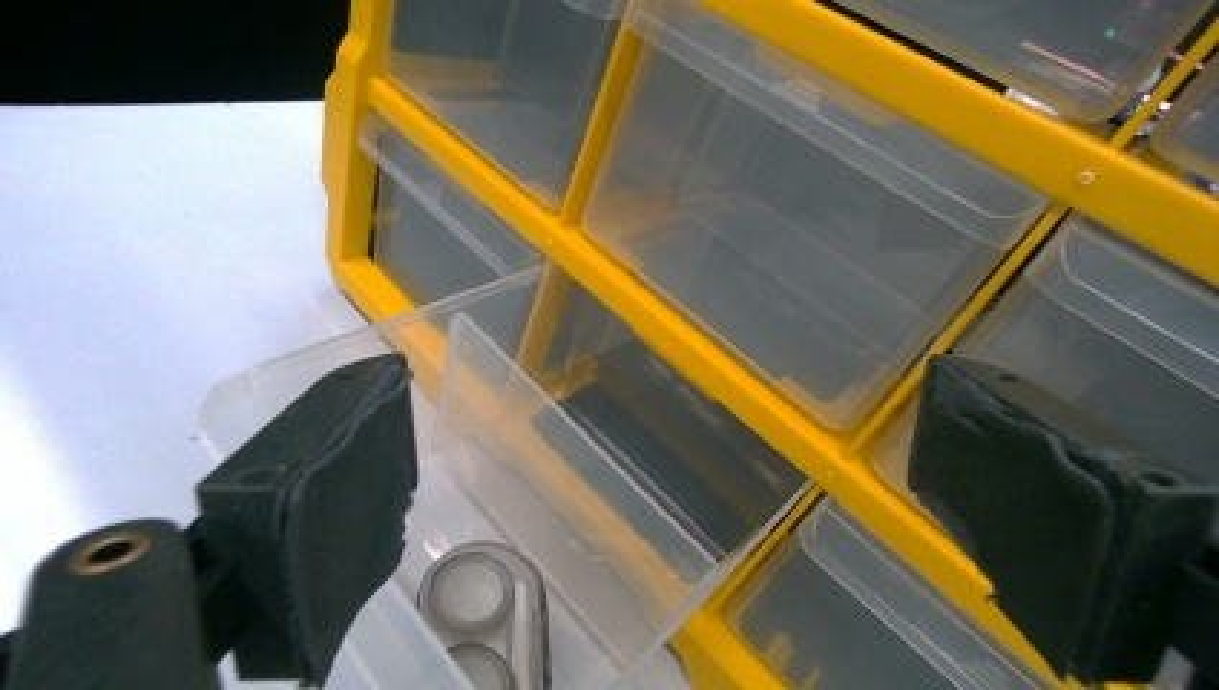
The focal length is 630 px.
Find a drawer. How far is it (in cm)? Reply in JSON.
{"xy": [817, 228], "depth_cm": 16.5}
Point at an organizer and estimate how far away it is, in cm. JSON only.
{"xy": [1076, 53], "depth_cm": 12.2}
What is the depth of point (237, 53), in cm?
51.1
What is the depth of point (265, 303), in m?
0.313
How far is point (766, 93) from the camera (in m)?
0.156
